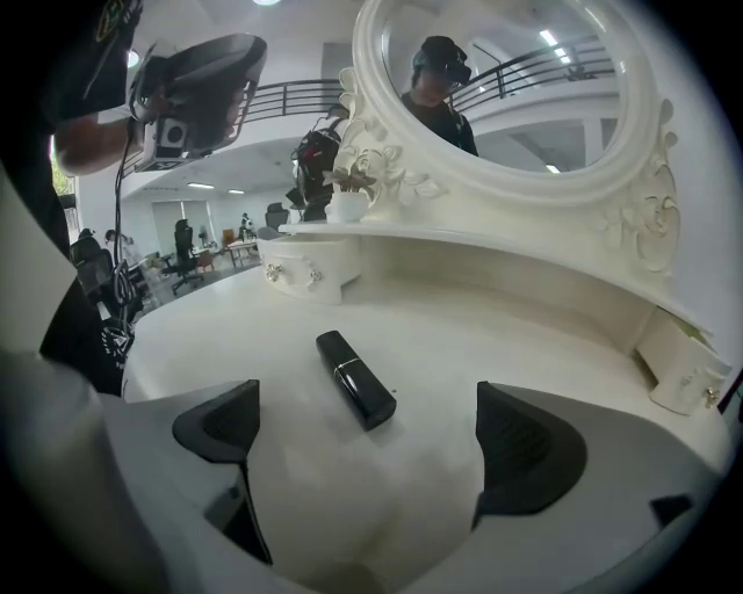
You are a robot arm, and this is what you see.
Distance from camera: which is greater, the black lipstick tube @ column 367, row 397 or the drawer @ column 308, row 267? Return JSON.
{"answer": "drawer"}
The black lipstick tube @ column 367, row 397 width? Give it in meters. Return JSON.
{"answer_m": 0.023}
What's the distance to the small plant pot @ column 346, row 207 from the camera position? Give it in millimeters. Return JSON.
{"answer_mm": 256}
